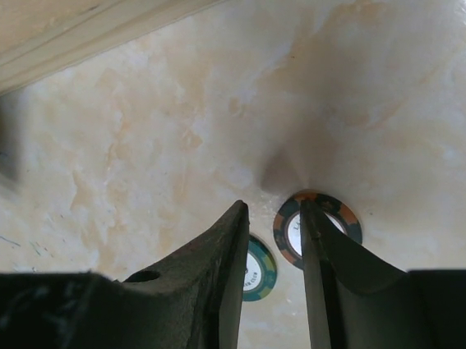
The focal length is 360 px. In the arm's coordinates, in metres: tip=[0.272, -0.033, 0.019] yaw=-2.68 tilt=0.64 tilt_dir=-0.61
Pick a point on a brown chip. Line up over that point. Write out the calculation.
Brown chip: pixel (341, 212)
Going straight down, the gripper lands at: (283, 198)
Offset right in the image ≈ 0.025 m
Offset up in the image ≈ -0.003 m
Image right, in the arm's axes = (cos(yaw), sin(yaw)) = (cos(-2.68), sin(-2.68)) = (-0.895, -0.445)
Image up, in the arm's axes = (-sin(yaw), cos(yaw)) = (0.445, -0.895)
Move = offset right × image right + offset up × image up = 0.025 × (-0.895, -0.445) + (-0.003) × (0.445, -0.895) = (-0.024, -0.008) m
Goal = tip + move = (0.272, -0.033) + (-0.024, -0.008) = (0.248, -0.041) m
Length of the move = √((-0.024)² + (-0.008)²) = 0.025 m
Lined up before moving (within 0.02 m)? 0.025 ≥ 0.02, so no
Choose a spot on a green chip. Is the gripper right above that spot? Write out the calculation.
Green chip: pixel (261, 271)
Going straight down, the gripper lands at: (283, 198)
Offset right in the image ≈ -0.011 m
Offset up in the image ≈ -0.042 m
Image right, in the arm's axes = (cos(yaw), sin(yaw)) = (cos(-2.68), sin(-2.68)) = (-0.895, -0.445)
Image up, in the arm's axes = (-sin(yaw), cos(yaw)) = (0.445, -0.895)
Move = offset right × image right + offset up × image up = -0.011 × (-0.895, -0.445) + (-0.042) × (0.445, -0.895) = (-0.009, 0.042) m
Goal = tip + move = (0.272, -0.033) + (-0.009, 0.042) = (0.263, 0.009) m
Length of the move = √((-0.009)² + 0.042²) = 0.043 m
Lined up (within 0.02 m)? 0.043 ≥ 0.02, so no
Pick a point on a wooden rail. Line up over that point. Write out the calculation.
Wooden rail: pixel (101, 16)
Going straight down, the gripper lands at: (283, 198)
Offset right in the image ≈ -0.043 m
Offset up in the image ≈ 0.073 m
Image right, in the arm's axes = (cos(yaw), sin(yaw)) = (cos(-2.68), sin(-2.68)) = (-0.895, -0.445)
Image up, in the arm's axes = (-sin(yaw), cos(yaw)) = (0.445, -0.895)
Move = offset right × image right + offset up × image up = -0.043 × (-0.895, -0.445) + 0.073 × (0.445, -0.895) = (0.071, -0.046) m
Goal = tip + move = (0.272, -0.033) + (0.071, -0.046) = (0.343, -0.079) m
Length of the move = √(0.071² + (-0.046)²) = 0.085 m
Lined up before moving (within 0.02 m)? 0.085 ≥ 0.02, so no
